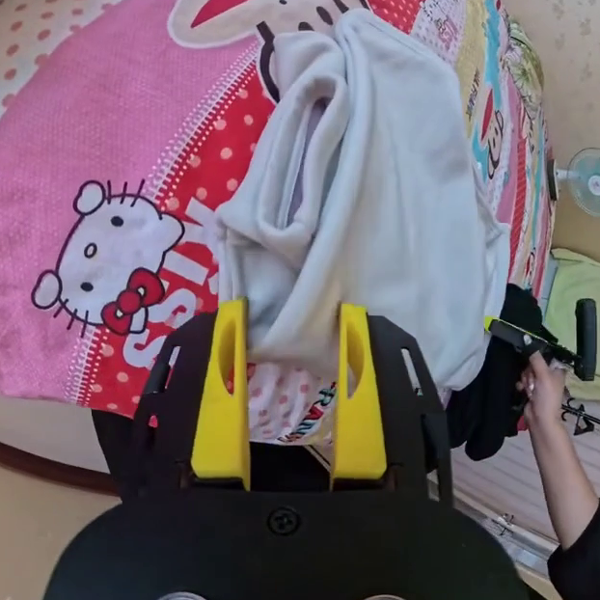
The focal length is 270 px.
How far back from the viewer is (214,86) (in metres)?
0.134

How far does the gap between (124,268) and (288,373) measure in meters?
0.130

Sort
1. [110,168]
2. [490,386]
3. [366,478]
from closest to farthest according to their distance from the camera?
[366,478] → [110,168] → [490,386]

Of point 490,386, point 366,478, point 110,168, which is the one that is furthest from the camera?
point 490,386

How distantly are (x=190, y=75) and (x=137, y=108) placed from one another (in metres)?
0.040

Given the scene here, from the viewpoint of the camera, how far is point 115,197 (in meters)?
0.116

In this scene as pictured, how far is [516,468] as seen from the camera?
1.508 metres

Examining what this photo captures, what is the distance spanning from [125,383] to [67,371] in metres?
0.036

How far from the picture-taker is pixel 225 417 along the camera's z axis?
0.072 m

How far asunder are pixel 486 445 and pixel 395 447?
0.514 m

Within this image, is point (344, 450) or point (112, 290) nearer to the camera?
point (344, 450)

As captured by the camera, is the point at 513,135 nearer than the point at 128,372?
No

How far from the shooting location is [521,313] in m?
0.383

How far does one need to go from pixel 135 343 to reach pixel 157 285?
0.115 feet

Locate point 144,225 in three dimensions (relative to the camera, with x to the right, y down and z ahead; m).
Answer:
(-0.081, -0.040, 0.126)

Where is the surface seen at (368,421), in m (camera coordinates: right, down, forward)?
(0.020, 0.035, 0.072)

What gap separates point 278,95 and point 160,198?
0.362 ft

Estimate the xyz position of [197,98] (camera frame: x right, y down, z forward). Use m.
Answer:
(-0.061, -0.121, 0.130)

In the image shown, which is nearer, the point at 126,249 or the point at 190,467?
the point at 190,467

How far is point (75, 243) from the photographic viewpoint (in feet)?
0.350

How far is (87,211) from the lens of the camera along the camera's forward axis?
10.8cm

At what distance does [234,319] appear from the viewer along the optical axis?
0.106 metres

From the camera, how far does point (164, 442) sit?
2.49 inches
